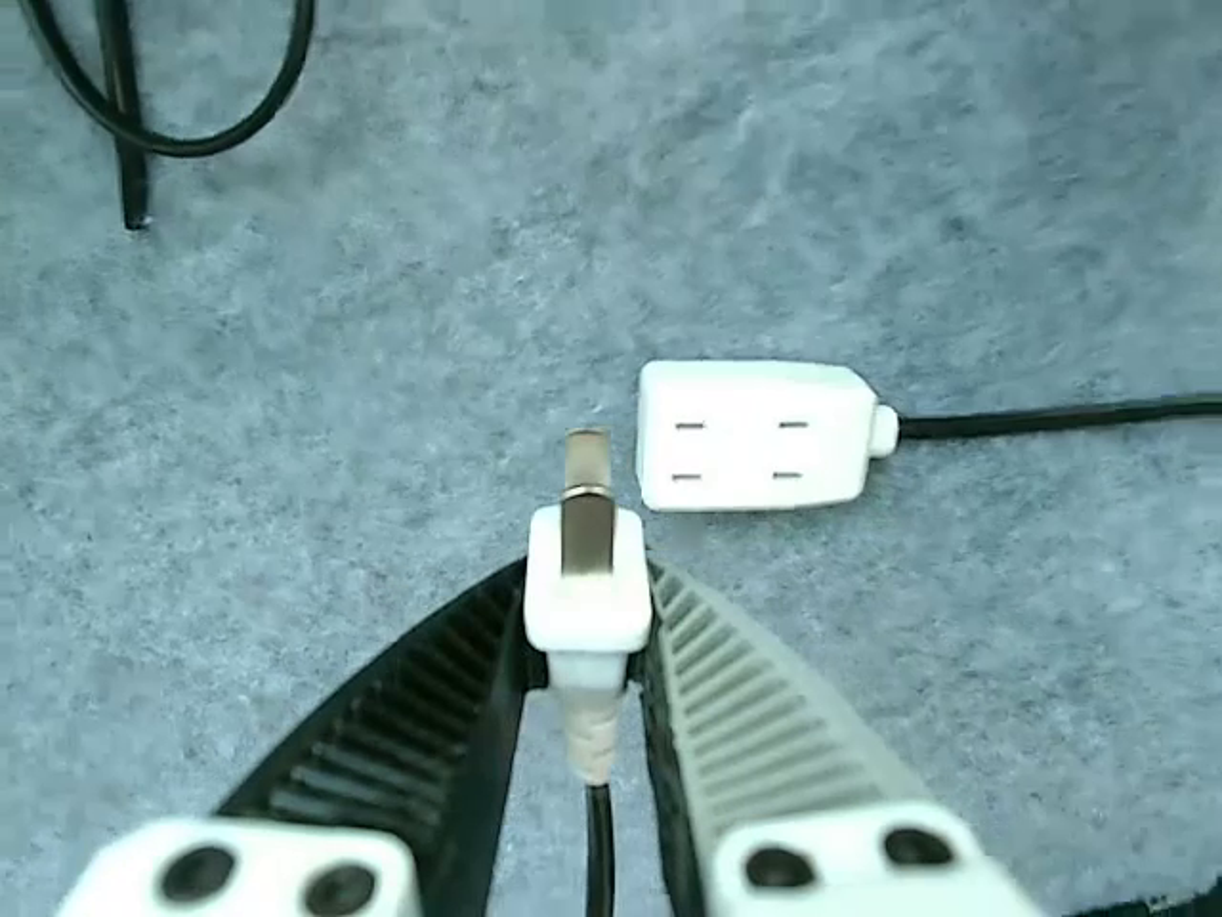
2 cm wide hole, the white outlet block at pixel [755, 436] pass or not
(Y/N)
N
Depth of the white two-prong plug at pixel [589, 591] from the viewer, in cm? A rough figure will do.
12 cm
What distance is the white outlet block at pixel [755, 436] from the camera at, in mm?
179 mm
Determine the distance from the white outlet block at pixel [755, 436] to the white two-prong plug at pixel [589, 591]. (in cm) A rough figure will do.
7 cm
